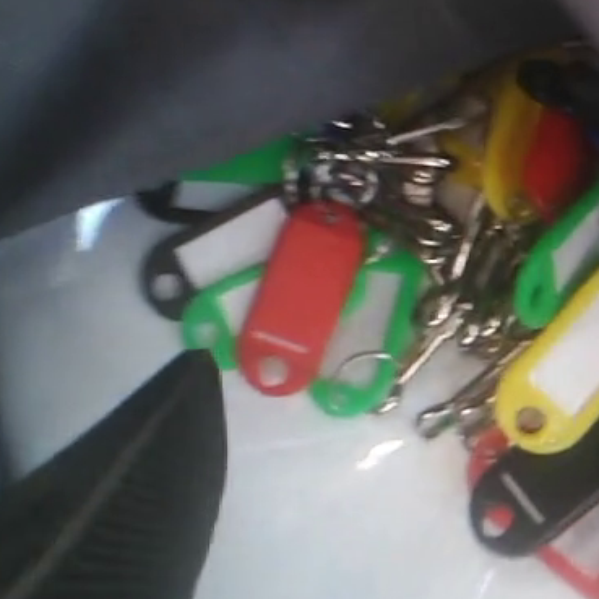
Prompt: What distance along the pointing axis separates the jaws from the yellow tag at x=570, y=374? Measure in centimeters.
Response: The yellow tag at x=570, y=374 is 4.7 centimeters ahead.

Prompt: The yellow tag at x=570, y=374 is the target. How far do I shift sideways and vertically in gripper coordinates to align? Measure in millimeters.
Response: To center the yellow tag at x=570, y=374 on the tool axis, the gripper moves 32 millimeters to the right and 22 millimeters down.

